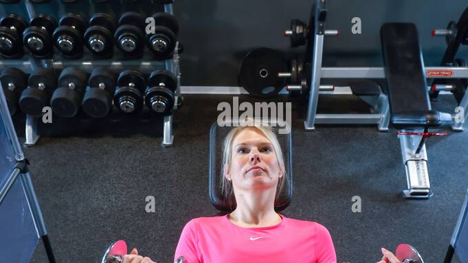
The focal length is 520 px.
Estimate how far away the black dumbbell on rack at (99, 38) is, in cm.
308.4
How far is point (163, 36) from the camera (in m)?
3.080
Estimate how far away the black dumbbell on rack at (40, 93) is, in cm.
310.4
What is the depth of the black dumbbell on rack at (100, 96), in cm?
312.7
